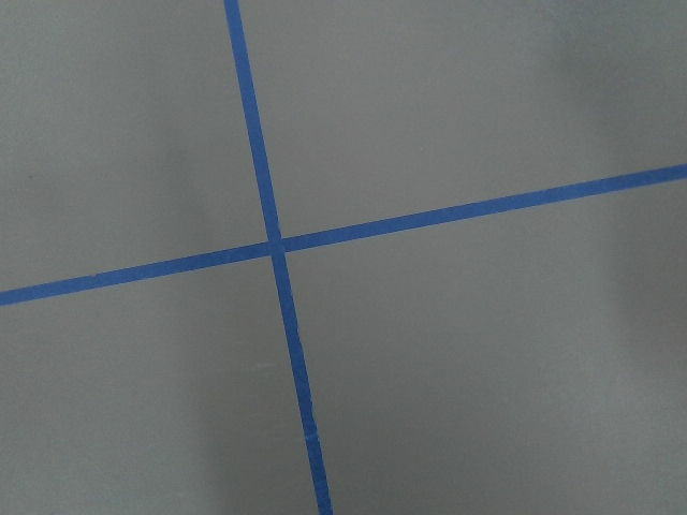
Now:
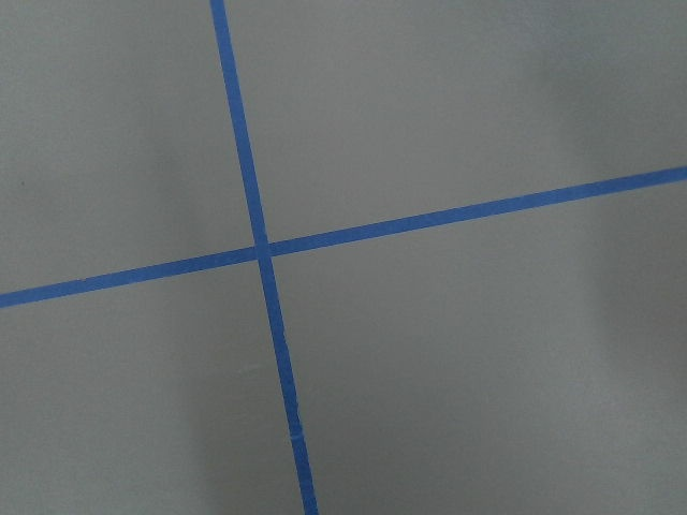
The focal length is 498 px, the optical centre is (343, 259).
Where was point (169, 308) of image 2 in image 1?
[180, 305]
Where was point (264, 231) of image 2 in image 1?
[277, 226]
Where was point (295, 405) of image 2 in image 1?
[309, 404]
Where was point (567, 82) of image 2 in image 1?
[590, 71]
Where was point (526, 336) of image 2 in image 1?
[547, 334]
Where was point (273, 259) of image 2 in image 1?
[286, 255]
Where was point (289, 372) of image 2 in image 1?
[303, 371]
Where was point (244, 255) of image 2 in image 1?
[256, 251]
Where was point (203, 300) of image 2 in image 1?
[215, 297]
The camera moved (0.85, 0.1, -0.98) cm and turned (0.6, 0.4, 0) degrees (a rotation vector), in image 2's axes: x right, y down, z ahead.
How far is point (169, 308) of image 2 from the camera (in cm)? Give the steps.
In image 1: (180, 305)
Lens distortion: small
With the camera's turn undone = (180, 305) rotated by (-0.6, -0.4, 0) degrees = (176, 310)
Parallax in x = 176 − 169 = 7 px, too small to triangulate
Depth by eye ≈ 36.5 cm
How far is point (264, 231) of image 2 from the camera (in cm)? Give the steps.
In image 1: (277, 226)
Lens distortion: small
With the camera's turn undone = (277, 226) rotated by (-0.6, -0.4, 0) degrees = (274, 231)
Parallax in x = 274 − 264 = 10 px
Pixels from centre = 274 − 343 = -69 px
Depth = (focal length × move right − pixels from centre × move ahead) / parallax = (498 × 0.85 − (-69) × (-0.98)) / 10 = (423.3 − 67.62) / 10 = 355.68 / 10 = 35.6 cm
